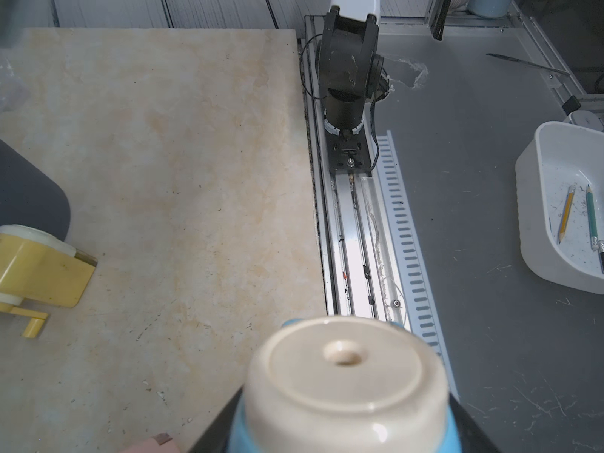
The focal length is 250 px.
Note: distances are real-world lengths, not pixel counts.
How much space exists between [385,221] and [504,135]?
11.77 inches

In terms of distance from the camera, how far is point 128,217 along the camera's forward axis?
15.34 inches

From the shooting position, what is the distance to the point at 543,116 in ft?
1.499

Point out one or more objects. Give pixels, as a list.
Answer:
- blue sharpener (346, 383)

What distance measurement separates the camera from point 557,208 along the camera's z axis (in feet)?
1.191

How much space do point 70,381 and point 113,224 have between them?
180 mm

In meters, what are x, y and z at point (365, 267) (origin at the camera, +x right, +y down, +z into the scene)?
(0.091, 0.055, 0.344)

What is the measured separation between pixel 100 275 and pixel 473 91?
69.3 centimetres

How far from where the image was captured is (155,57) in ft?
1.762

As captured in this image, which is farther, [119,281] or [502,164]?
[502,164]

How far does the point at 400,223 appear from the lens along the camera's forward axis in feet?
1.204

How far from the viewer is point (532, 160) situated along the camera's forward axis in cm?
35.1

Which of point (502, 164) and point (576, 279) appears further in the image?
point (502, 164)

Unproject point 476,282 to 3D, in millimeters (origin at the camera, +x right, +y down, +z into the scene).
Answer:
(243, 73, 321)

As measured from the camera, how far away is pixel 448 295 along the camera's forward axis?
0.317 meters

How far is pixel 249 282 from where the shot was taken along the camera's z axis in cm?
34.1

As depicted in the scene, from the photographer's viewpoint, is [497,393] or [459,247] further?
[459,247]

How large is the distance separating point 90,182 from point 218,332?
290 millimetres
